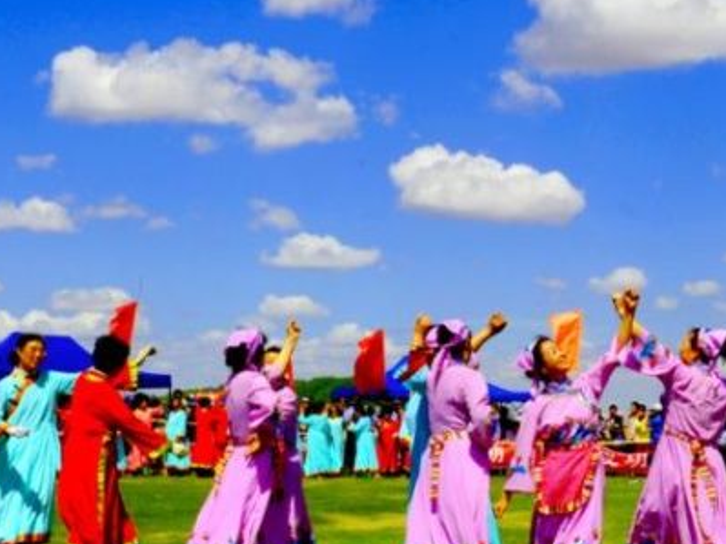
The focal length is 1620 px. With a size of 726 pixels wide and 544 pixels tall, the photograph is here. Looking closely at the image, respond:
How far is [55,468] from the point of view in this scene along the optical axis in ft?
52.6

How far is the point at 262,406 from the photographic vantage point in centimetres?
1322

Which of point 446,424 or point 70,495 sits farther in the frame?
point 70,495

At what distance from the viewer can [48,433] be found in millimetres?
16025

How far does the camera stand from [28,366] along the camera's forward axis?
16.0 meters

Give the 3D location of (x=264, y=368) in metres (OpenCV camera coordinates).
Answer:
(-0.82, 0.83, 13.97)

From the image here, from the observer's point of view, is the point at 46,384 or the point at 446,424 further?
the point at 46,384

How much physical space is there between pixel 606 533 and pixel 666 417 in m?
9.27

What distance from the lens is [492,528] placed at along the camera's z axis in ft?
41.1

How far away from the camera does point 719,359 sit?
12.7 m

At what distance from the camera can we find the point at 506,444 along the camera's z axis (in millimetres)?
16077

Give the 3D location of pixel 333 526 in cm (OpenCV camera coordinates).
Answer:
(-42, 378, 2409)

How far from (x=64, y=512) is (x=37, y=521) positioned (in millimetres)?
813

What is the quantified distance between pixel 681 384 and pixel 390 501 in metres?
18.9

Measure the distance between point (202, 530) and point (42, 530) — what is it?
318 centimetres

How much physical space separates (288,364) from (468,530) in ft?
7.80

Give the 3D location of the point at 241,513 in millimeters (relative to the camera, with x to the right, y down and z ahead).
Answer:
(-973, 1958, 13212)

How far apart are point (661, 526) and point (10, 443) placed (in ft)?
21.6

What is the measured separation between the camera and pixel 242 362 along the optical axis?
13.5 m

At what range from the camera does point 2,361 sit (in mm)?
36030
